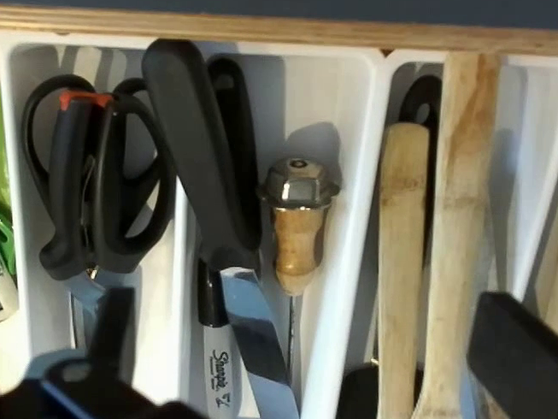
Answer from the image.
What is the Euclidean distance between the wood-handled pick at (299, 233) and the knife at (185, 147)?
A) 90 mm
B) 137 mm
A

Would the knife at (185, 147) be more than 730 mm from the camera in this shot?
A) No
B) Yes
A

The surface at (72, 262) — depth?
A) 119 mm
B) 200 mm
C) 71 mm
D) 335 mm
D

Which sits further from the lens, the wood-handled pick at (299, 233) or the surface at (189, 168)?
A) the wood-handled pick at (299, 233)
B) the surface at (189, 168)
A

What's the distance to the surface at (251, 36) from the camera position?
A) 260 mm
B) 1123 mm
C) 125 mm
D) 540 mm
A

Quick check: how far is the surface at (189, 168) from the surface at (251, 36)?
A) 76 mm
B) 127 mm
A

So how far away from us is the surface at (275, 289) in this picture?
A) 242 mm
B) 383 mm
B

